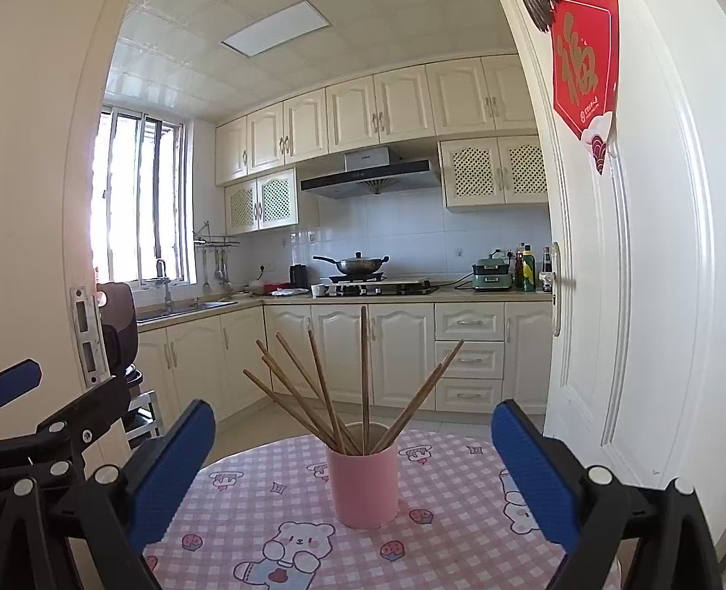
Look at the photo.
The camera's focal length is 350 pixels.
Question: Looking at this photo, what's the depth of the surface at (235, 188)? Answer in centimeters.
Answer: 271.0 cm, roughly.

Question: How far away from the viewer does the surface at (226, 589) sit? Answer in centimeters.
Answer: 22.5 cm, roughly.

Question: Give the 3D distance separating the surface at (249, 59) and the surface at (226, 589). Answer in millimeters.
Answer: Estimated: 2397 mm.

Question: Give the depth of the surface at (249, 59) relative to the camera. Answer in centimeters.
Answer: Roughly 173.3 cm from the viewpoint.

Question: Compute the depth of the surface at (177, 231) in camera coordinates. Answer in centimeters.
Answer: Its depth is about 241.0 cm.

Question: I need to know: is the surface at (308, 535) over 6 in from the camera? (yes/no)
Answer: Yes.

